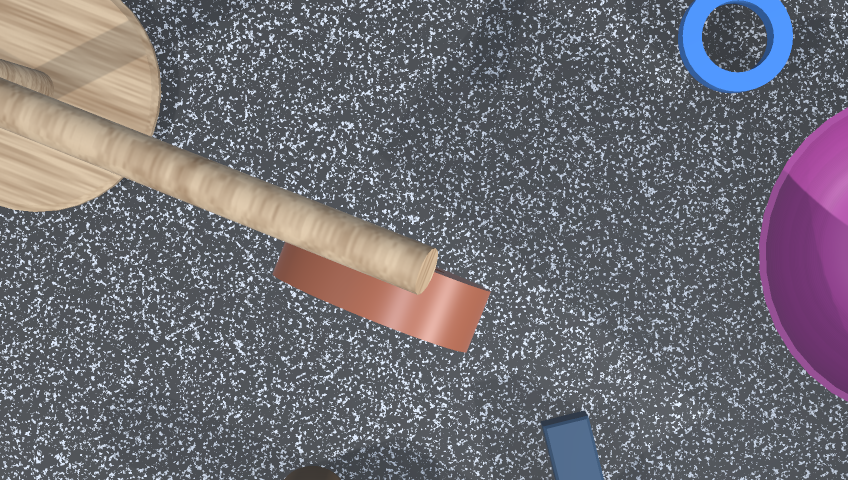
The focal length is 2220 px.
What's the depth of the spot at pixel (x=493, y=325) in this frame? Use cm.
100.9 centimetres
Taking depth into account, what's the distance between the spot at pixel (x=768, y=41) and the spot at pixel (x=493, y=325)? Use cm.
17.8 centimetres
What's the camera depth reading for the spot at pixel (x=417, y=293)? Use cm.
59.9 centimetres
The spot at pixel (x=376, y=54) to the spot at pixel (x=718, y=415), how far? Use cm.
22.6 centimetres
